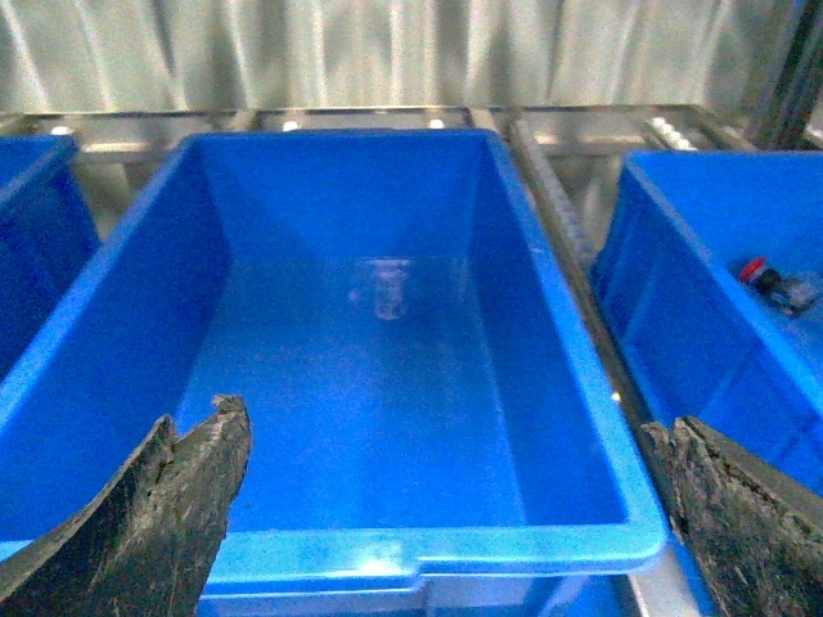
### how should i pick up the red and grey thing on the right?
reach in from above and grip gently

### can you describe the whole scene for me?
a big blue open bin fills the middle of the view, with a faint pale, see-through looking shape near its far end. more blue bins sit to the left and right, and the right one holds a small red and grey item. two dark, textured gripper fingers poke in at the bottom corners, and there's metal framing and a pale curtain-like backdrop at the back.

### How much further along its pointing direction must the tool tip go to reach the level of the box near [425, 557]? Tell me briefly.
Roughly 6.3 cm ahead of the tips.

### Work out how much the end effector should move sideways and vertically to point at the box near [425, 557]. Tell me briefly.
The move is 0.2 cm to the left and 13.3 cm down.

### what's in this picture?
a gripper's view down into a blue bin, with parts of other blue bins on either side and a metal frame behind.

